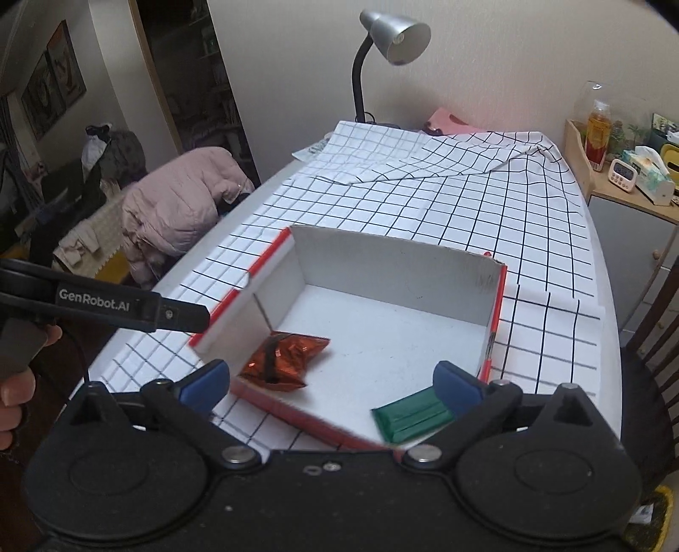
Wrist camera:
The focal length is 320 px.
Need to know the nearer one: the spot at column 115, row 129 or the spot at column 595, row 314. Answer in a sentence.
=> Of the spot at column 115, row 129 and the spot at column 595, row 314, the one in front from the camera's view is the spot at column 595, row 314.
Between the spot at column 197, row 75 and the spot at column 273, row 183, what's closest to the camera? Answer in a sentence.
=> Of the spot at column 273, row 183 and the spot at column 197, row 75, the one nearer the lens is the spot at column 273, row 183.
i need the depth for the spot at column 217, row 380
(in centimeters) Answer in a sentence.
=> From the lens, the spot at column 217, row 380 is about 11.5 cm away.
When you look at this picture and think about how far things are from the camera, which would you say is nearer, the spot at column 521, row 226 or the spot at column 350, row 245? Answer in a sentence.
=> Of the spot at column 521, row 226 and the spot at column 350, row 245, the one in front from the camera's view is the spot at column 350, row 245.
How far is the spot at column 273, row 183 from the spot at column 595, row 314? (in centimeters) Reply in plain English.
=> Straight-line distance, the spot at column 273, row 183 to the spot at column 595, row 314: 74.4 cm.
Give me the direct distance from the spot at column 197, row 75 to the spot at column 521, row 226. (in centimeters) Answer in a sentence.
=> The actual distance between the spot at column 197, row 75 and the spot at column 521, row 226 is close to 356.8 cm.
Any idea how far the spot at column 115, row 129 is from the spot at column 350, row 245? (in centimeters) Answer in a sentence.
=> A straight line from the spot at column 115, row 129 to the spot at column 350, row 245 would be 214.1 cm long.
